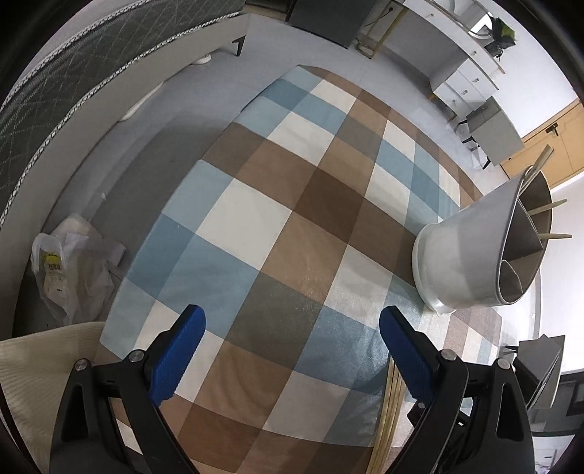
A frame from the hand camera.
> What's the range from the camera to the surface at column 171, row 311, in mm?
About 155 mm
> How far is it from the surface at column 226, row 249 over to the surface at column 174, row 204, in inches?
About 2.5 in
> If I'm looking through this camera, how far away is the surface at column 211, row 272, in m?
About 0.173 m
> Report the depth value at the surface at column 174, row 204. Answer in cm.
About 17.7 cm
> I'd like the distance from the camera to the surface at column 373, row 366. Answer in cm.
About 19.3 cm
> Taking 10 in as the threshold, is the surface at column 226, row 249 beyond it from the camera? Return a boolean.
False
